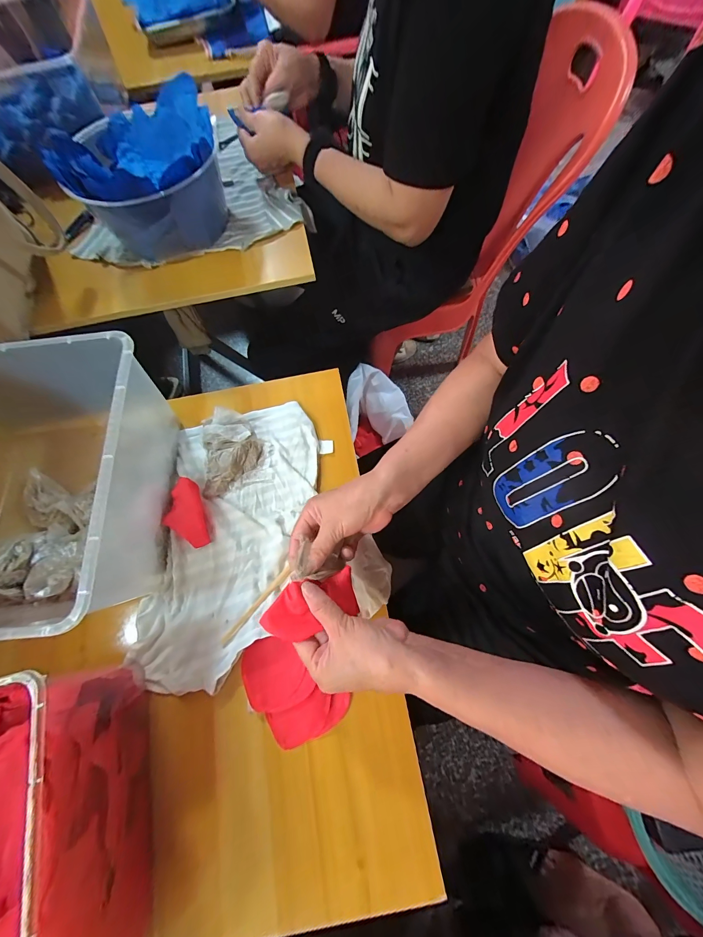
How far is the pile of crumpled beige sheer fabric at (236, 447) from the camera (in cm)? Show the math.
Edge pixels: (221, 407), (221, 497)
True size ≈ 12.4 cm
Size in pixels = 497 − 407 = 90 px
Focal length ≈ 320 px
Distance = focal length × true size / size in pixels = 320 × 12.4 / 90 = 44.1 cm
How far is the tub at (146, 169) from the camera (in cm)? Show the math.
Edge pixels: (55, 181), (210, 112)
True size ≈ 26.2 cm
Size in pixels = √((210 − 55)² + (181 − 112)²) = 170 px
Distance = focal length × true size / size in pixels = 320 × 26.2 / 170 = 49.3 cm
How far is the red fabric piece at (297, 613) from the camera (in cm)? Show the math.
Edge pixels: (260, 622), (355, 594)
True size ≈ 9.7 cm
Size in pixels = √((355 − 260)² + (622 − 594)²) = 99 px
Distance = focal length × true size / size in pixels = 320 × 9.7 / 99 = 31.4 cm
